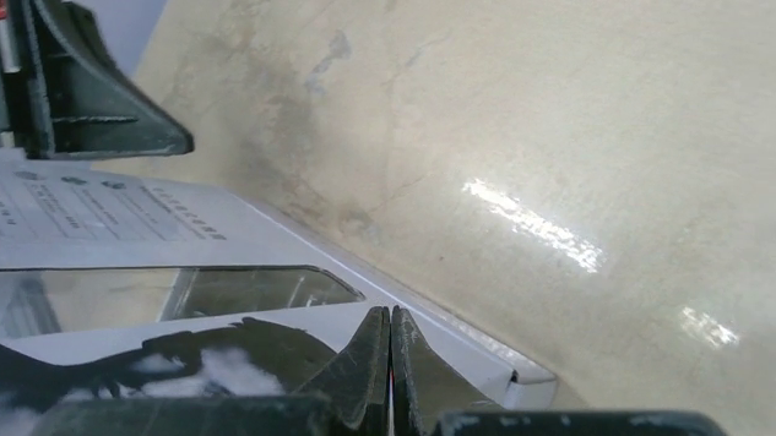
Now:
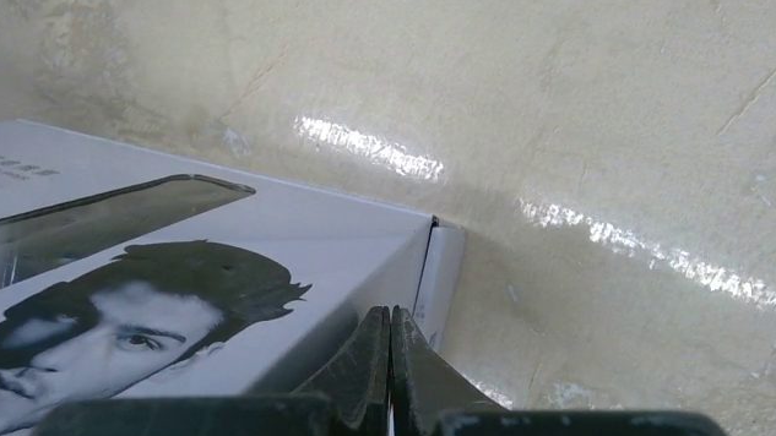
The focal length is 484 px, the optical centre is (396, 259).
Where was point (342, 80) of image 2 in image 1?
[477, 205]
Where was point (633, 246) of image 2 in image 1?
out of view
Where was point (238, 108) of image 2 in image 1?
[384, 207]
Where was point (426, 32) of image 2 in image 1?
[563, 178]
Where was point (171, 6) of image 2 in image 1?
[353, 112]
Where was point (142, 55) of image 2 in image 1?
[322, 146]
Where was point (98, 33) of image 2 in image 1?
[296, 122]
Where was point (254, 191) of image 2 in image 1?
[363, 297]
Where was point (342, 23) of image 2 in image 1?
[489, 155]
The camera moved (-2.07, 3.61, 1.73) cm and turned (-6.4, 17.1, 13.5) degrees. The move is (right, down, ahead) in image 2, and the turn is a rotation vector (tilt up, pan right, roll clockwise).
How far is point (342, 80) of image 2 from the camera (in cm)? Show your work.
Same point in image 1: (477, 205)
Lens distortion: small
Without the rotation = (477, 205) rotated by (6.4, -17.1, -13.5) degrees = (311, 149)
Parallax in y = 149 - 80 = 69 px
Pixels from centre = 149 - 259 = -110 px
Depth = (focal length · move down - pixels from centre · move ahead) / parallax = (484 · 3.61 - (-110) · 1.73) / 69 = (1747.24 - (-190.3)) / 69 = 1937.54 / 69 = 28.1 cm
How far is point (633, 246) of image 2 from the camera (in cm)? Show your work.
Same point in image 1: out of view, so can't triangulate
Depth ≈ 23.4 cm
